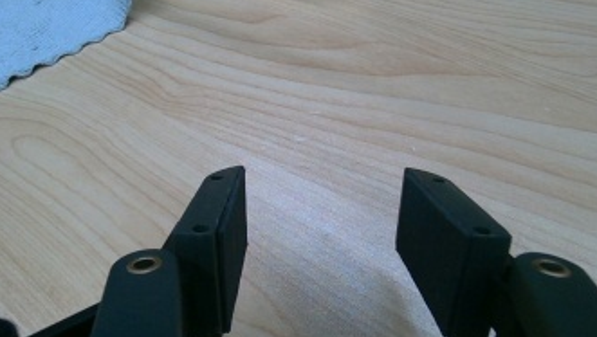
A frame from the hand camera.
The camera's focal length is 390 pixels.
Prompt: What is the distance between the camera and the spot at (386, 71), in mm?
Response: 177

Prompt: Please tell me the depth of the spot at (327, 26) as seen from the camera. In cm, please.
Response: 20

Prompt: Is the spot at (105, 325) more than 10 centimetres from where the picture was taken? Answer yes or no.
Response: no

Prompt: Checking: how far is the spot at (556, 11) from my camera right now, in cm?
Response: 19

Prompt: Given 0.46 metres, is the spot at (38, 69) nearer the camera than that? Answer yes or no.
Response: yes

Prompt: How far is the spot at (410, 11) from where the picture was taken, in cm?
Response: 20

